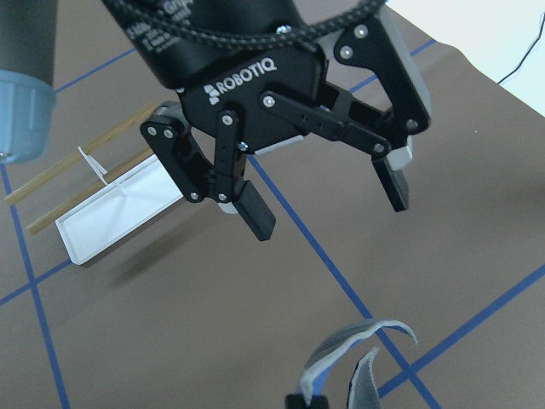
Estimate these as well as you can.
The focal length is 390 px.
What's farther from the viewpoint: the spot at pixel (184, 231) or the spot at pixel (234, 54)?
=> That's the spot at pixel (184, 231).
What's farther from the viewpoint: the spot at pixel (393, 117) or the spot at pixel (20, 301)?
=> That's the spot at pixel (20, 301).
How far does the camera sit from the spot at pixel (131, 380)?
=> Approximately 52.2 centimeters.
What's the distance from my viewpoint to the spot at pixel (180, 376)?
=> It's 51.4 centimeters away.
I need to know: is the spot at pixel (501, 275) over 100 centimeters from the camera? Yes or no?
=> no
